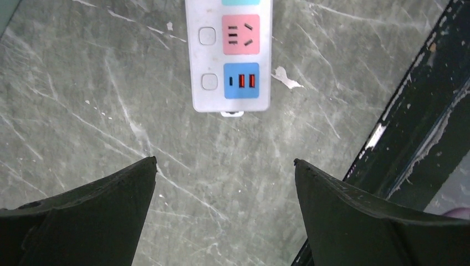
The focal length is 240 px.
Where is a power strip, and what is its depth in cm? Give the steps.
Pixel: (229, 23)
Edges: (189, 58), (270, 58)
Size in the image = 270 - 189 = 81 px
True size ≈ 7.7 cm
Distance from the camera = focal length * true size / size in the image = 240 * 7.7 / 81 = 22.8 cm
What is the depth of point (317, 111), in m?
0.28
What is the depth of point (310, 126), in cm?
28.1
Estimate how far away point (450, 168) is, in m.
0.29
